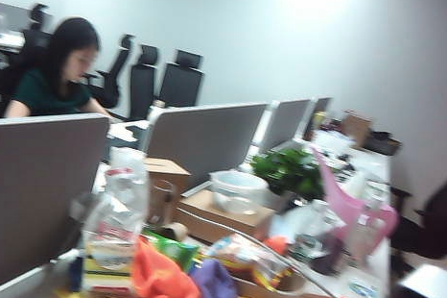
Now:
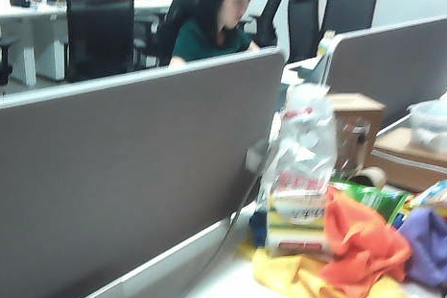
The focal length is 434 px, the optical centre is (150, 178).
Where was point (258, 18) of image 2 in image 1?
[105, 74]
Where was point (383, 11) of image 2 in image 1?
[209, 87]
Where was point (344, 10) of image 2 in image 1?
[178, 81]
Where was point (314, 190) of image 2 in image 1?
[126, 240]
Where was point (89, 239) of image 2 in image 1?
out of view
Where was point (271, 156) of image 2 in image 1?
[92, 207]
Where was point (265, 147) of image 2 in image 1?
[87, 199]
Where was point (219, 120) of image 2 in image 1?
[45, 171]
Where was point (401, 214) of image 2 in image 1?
[197, 263]
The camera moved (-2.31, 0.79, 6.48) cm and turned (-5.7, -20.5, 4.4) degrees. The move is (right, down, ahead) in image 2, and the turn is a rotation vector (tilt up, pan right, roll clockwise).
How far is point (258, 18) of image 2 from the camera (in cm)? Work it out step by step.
Same point in image 1: (105, 74)
Lens distortion: small
Corrected for the turn = (105, 74) rotated by (5.7, 20.5, -4.4) degrees = (254, 21)
Shift in x = 254 − 258 = -4 px, too small to triangulate
Depth by eye ≈ 438.0 cm
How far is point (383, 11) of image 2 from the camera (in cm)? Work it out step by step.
Same point in image 1: (209, 87)
Lens distortion: small
Corrected for the turn = (209, 87) rotated by (5.7, 20.5, -4.4) degrees = (377, 14)
Shift in x = 377 − 383 = -6 px, too small to triangulate
Depth by eye ≈ 393.2 cm
